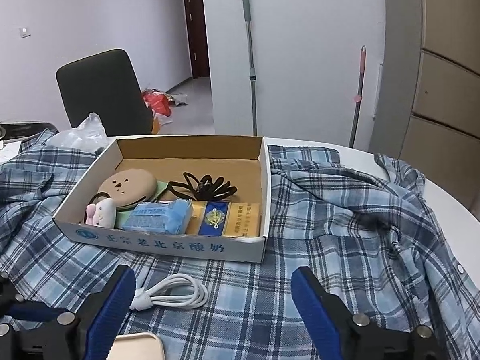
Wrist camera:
A gripper closing on the blue pack needs an opening of about 1.3 inches.
The depth of the black chair is 36.8 inches.
From the look of it, the cardboard box is 9.3 inches from the camera.
